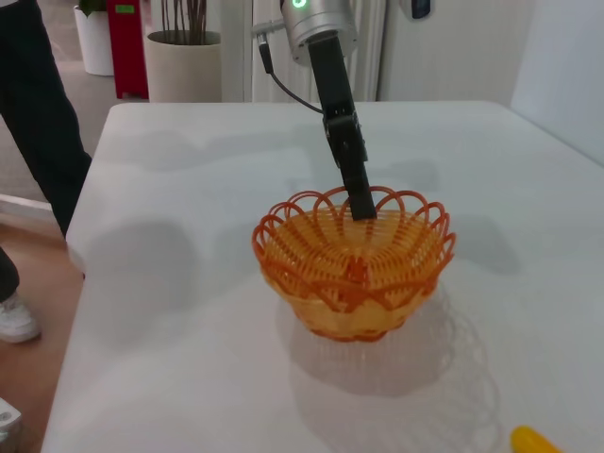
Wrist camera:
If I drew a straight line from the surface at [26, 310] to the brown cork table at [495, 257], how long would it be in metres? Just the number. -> not in the image
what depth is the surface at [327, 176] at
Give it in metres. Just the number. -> 0.626
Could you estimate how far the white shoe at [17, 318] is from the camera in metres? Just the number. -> 1.506
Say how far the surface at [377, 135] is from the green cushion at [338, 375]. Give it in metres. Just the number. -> no green cushion in this image
